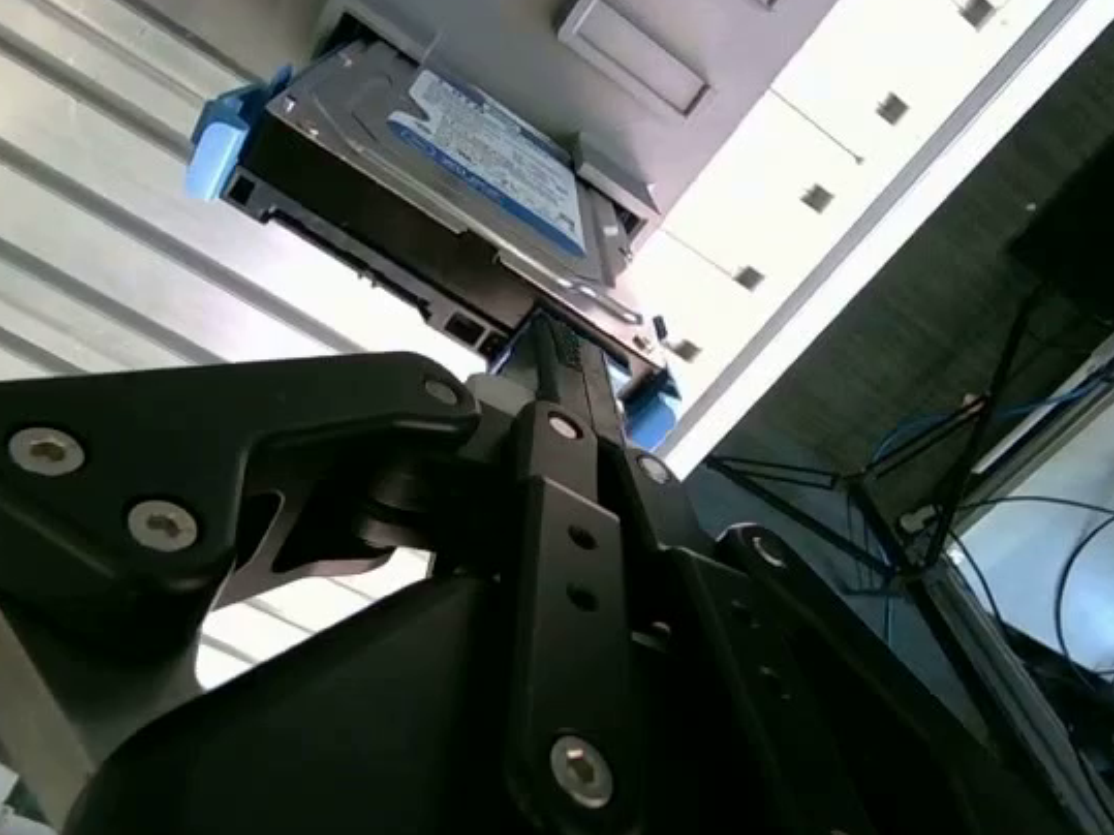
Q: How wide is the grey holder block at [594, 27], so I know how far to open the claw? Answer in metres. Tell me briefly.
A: The breadth of the grey holder block at [594, 27] is about 0.02 m.
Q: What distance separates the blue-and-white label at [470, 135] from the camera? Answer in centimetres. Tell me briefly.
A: Relative to the camera, the blue-and-white label at [470, 135] sits at a depth of 23 cm.
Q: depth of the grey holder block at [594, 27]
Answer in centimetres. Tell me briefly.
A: Looking through the camera, the grey holder block at [594, 27] is about 27 cm away.
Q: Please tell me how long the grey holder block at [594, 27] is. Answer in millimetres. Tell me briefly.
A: The overall length of the grey holder block at [594, 27] works out to 57 mm.
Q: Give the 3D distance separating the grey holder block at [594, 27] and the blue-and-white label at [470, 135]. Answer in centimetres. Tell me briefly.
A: From the grey holder block at [594, 27] to the blue-and-white label at [470, 135] it is 8 cm.
